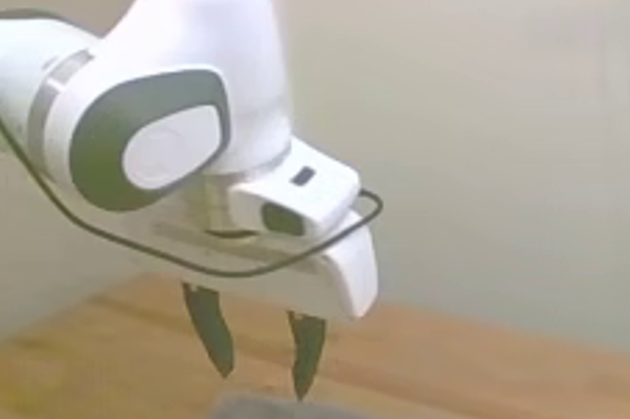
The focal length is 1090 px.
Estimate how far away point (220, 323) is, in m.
0.851
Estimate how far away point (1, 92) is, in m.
0.682
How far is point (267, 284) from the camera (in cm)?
78.7
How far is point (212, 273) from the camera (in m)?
0.809
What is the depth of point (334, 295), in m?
0.761
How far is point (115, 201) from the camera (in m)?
0.649
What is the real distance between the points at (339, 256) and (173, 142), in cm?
15.0
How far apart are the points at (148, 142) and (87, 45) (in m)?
0.084
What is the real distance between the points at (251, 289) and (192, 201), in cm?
9.5
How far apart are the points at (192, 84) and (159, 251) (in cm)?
21.1
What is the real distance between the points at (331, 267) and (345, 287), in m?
0.018
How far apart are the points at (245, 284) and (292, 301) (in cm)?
3.9
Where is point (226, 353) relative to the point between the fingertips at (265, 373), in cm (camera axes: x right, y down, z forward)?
-3.1, -1.6, -0.1
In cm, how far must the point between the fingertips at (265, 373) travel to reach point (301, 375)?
4.7
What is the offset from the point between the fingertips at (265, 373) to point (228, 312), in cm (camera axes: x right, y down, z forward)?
-2.8, -5.0, -0.7
